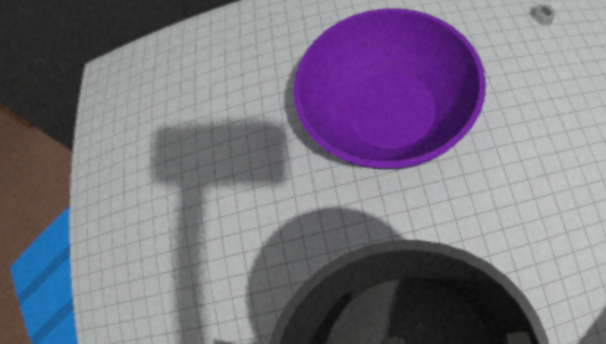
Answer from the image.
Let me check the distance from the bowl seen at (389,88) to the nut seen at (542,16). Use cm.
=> 11.2 cm
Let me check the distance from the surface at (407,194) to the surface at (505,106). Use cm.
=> 7.6 cm
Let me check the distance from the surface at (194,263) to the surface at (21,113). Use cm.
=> 34.1 cm
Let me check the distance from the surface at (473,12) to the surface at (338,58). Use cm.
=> 9.7 cm
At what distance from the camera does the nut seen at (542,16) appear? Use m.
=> 0.213 m from the camera.
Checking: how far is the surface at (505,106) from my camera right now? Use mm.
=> Its depth is about 204 mm.
